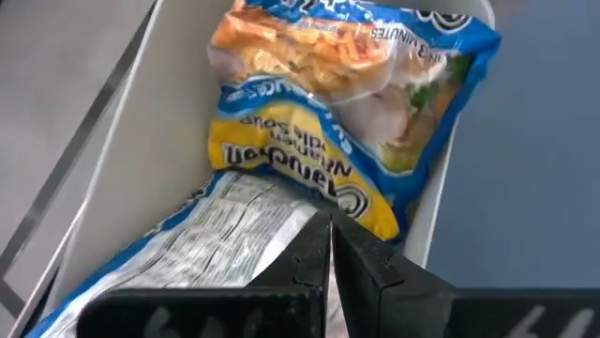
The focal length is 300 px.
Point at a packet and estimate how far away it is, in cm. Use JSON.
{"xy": [351, 75], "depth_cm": 9.9}
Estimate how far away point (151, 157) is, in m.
0.15
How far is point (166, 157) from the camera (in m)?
0.16
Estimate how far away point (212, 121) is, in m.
0.17
